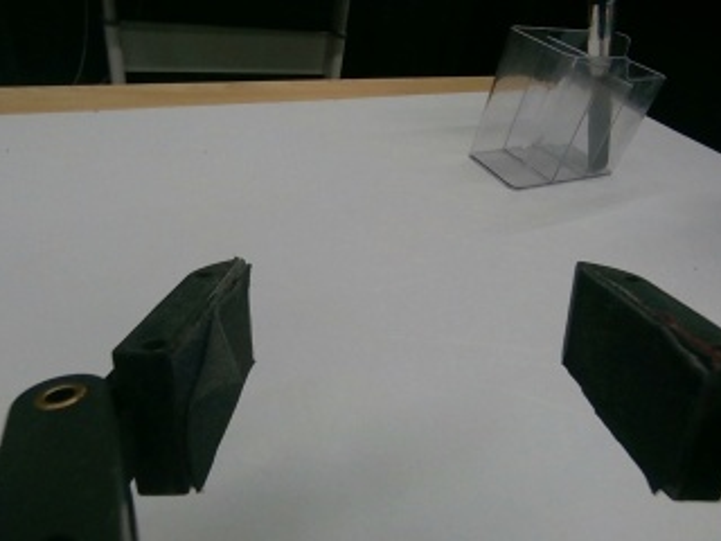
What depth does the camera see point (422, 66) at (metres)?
I'd estimate 1.829 m.
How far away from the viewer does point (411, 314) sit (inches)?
Around 9.9 in.
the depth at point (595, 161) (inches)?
Estimated at 15.9 in.
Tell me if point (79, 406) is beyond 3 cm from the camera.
yes
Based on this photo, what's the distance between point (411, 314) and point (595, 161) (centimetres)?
About 25.4 cm, straight-line.
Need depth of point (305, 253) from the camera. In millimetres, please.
274 mm or so.
